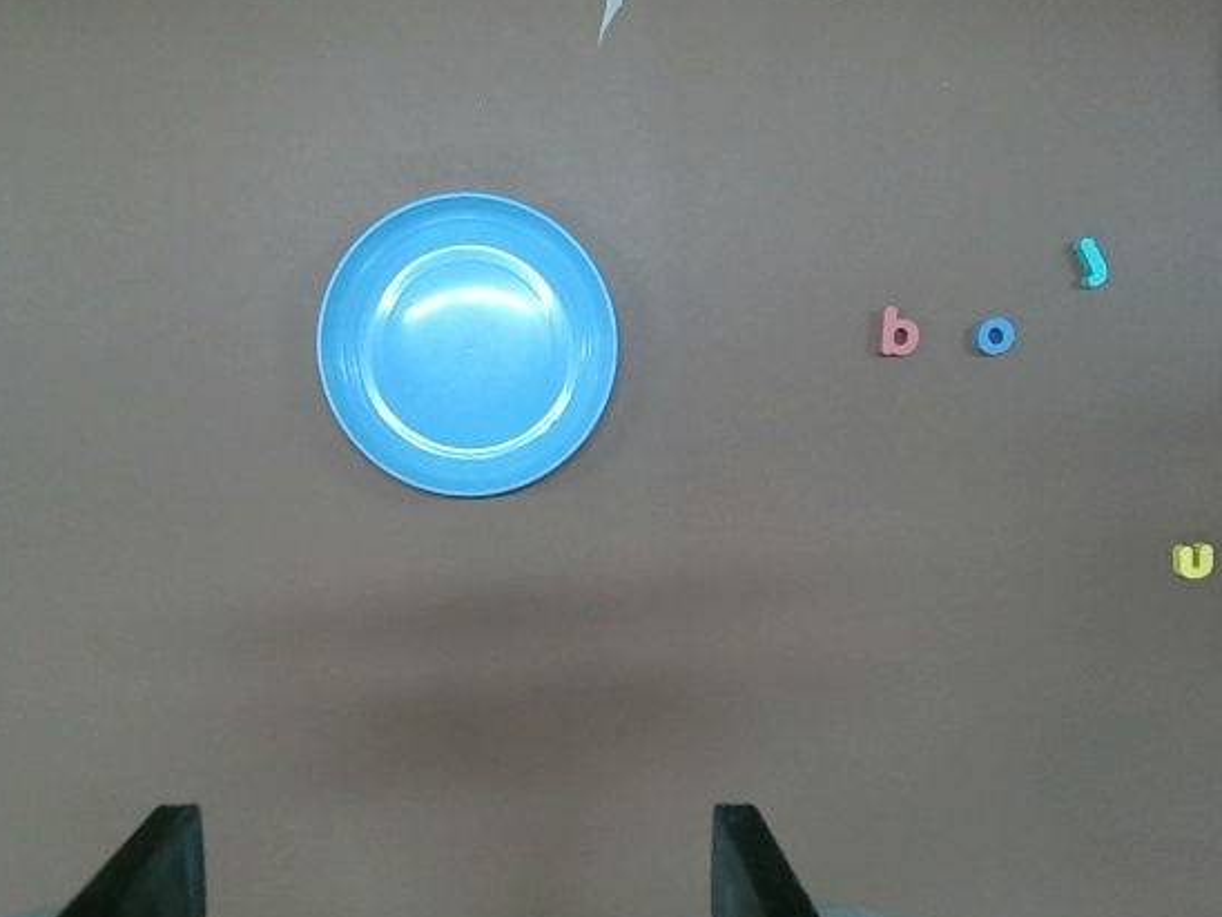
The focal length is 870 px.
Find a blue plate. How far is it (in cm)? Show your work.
Location: (467, 313)
Endpoints: (468, 195), (468, 496)
Size in the image = 496 − 195 = 301 px
Real size ≈ 19.8 cm
Distance = focal length × real size / size in the image = 870 × 19.8 / 301 = 57.2 cm
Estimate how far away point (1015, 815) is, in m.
0.64
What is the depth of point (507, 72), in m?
0.57
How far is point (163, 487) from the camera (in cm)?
60.3
